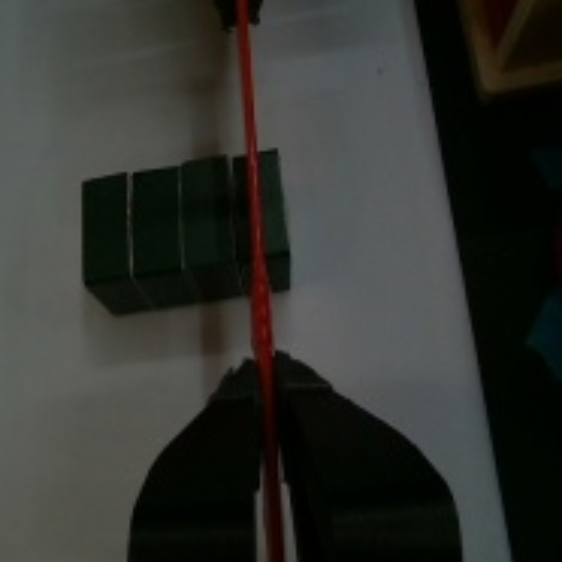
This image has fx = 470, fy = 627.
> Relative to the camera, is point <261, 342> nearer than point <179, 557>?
Nope.
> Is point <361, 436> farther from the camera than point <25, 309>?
Nope.
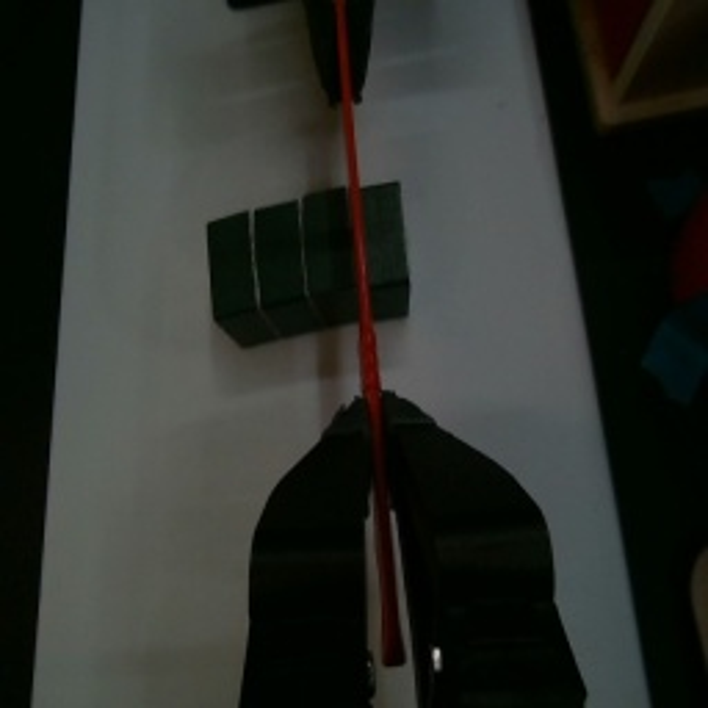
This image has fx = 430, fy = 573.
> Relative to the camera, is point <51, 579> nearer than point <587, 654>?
Nope.
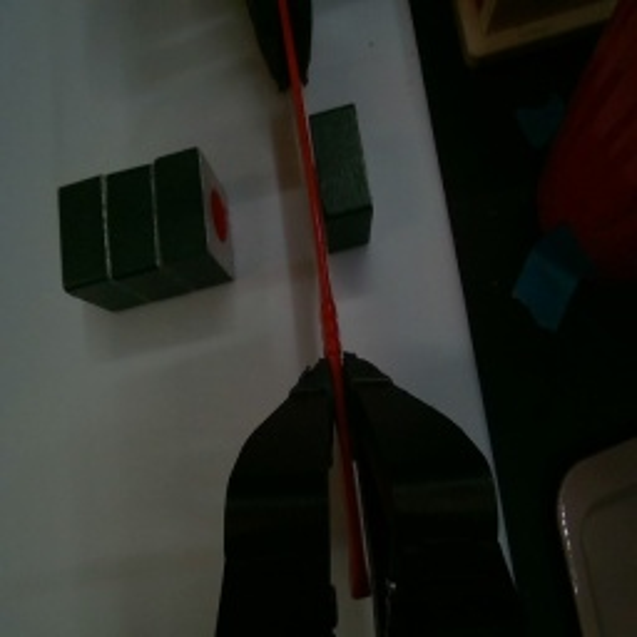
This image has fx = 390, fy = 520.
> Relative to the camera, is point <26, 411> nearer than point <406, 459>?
Nope.
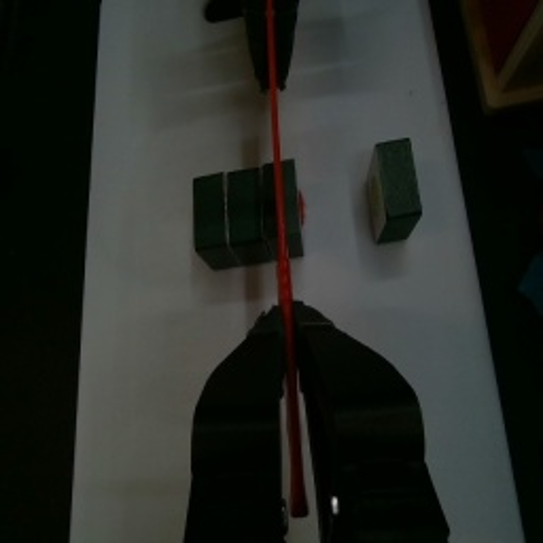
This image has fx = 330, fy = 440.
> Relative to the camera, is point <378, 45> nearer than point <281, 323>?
Nope.
